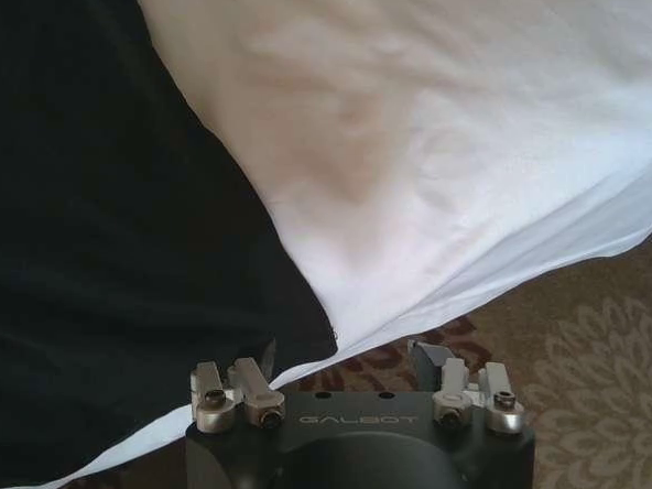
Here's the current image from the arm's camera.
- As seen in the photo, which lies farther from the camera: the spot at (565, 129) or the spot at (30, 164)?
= spot at (565, 129)
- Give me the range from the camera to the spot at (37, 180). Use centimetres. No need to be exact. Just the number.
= 24
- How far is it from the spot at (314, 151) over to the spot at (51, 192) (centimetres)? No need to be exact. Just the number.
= 15
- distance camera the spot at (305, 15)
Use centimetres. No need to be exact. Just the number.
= 27
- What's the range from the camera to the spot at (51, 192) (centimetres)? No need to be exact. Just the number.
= 24
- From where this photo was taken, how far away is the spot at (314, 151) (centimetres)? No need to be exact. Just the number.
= 26
